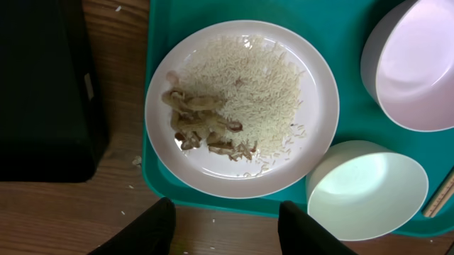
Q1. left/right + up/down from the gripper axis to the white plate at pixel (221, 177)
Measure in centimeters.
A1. Left by 0.7 cm; down by 9.6 cm.

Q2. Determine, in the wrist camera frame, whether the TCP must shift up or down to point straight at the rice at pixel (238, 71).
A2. Up.

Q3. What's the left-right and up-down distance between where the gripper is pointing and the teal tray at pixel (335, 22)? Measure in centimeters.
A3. Right by 9.6 cm; up by 6.8 cm.

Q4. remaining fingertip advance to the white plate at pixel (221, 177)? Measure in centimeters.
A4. Roughly 14.4 cm.

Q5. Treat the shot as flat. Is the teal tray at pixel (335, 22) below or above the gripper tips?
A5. Above.

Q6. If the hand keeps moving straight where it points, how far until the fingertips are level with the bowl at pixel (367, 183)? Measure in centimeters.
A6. Roughly 15.0 cm.

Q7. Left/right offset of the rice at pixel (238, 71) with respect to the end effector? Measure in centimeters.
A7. Right by 1.0 cm.

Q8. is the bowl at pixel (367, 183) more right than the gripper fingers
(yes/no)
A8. Yes.

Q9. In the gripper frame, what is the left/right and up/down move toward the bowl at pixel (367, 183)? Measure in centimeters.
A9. Right by 17.0 cm; down by 10.9 cm.

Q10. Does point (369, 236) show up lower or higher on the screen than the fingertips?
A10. Lower.

